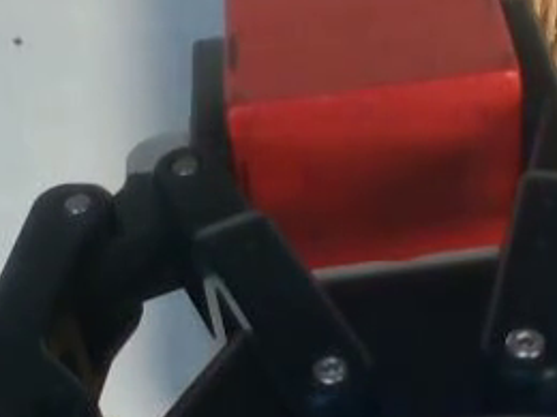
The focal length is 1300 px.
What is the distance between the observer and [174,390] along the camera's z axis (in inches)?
21.02

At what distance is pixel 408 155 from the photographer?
0.19 m

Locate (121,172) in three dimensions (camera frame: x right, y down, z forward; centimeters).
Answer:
(-5.6, -1.3, 46.5)

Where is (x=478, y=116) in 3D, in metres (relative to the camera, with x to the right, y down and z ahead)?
(0.028, -0.013, 0.185)

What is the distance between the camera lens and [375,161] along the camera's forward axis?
18.9 centimetres

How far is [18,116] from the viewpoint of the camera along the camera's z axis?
0.45 meters

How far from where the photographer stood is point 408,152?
0.19 m

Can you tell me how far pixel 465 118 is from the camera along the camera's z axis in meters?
0.18

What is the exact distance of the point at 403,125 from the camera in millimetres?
186

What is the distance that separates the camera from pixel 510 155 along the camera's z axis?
18.8 cm

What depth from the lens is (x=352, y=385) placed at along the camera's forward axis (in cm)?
13.4
